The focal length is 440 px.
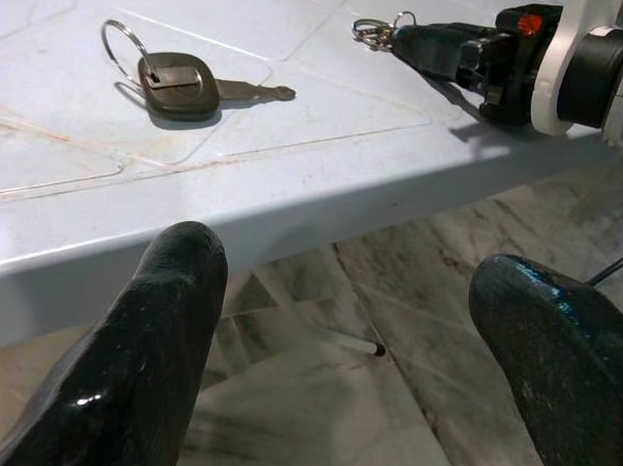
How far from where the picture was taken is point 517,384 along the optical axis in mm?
83

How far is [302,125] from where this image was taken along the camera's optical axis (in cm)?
21.7

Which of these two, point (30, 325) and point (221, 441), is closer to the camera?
point (30, 325)

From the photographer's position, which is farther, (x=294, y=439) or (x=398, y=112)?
(x=294, y=439)

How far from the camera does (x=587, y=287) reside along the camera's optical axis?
0.240ft

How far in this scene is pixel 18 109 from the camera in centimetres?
17.8

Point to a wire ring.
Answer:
(145,55)

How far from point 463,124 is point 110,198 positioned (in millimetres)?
193

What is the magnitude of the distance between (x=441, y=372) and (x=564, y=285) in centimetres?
96.3

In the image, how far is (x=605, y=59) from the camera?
197mm

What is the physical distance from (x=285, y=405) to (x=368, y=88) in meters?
0.74

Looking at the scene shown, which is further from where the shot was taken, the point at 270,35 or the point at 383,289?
the point at 383,289

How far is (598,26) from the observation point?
0.20m

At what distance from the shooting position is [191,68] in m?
0.20

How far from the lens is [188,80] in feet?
0.63

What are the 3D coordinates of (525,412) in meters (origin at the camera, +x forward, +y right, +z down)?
(0.080, 0.040, 0.034)

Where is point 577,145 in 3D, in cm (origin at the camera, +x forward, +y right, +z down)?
(28.8, 17.8, -5.9)

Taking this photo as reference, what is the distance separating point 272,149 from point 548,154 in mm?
181
